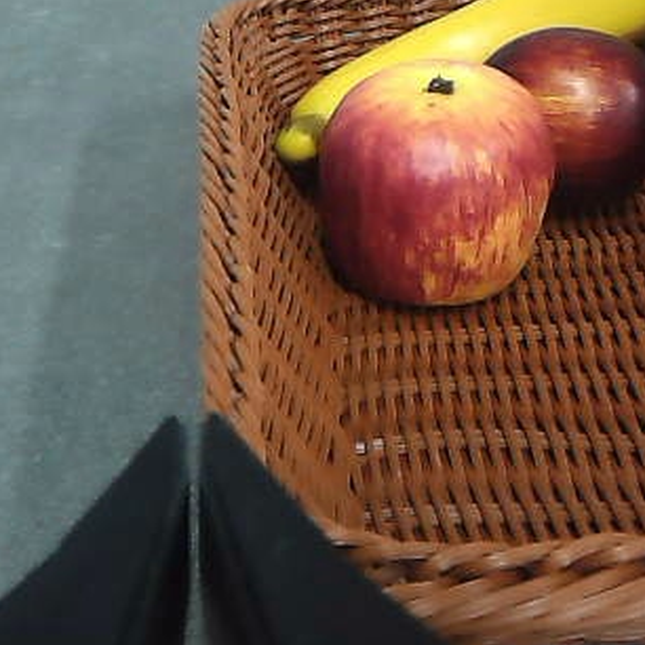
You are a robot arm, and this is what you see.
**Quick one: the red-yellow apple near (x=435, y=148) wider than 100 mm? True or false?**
false

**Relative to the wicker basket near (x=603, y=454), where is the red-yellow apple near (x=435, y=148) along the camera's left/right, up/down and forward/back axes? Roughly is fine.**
left: 39 mm, up: 80 mm, forward: 16 mm

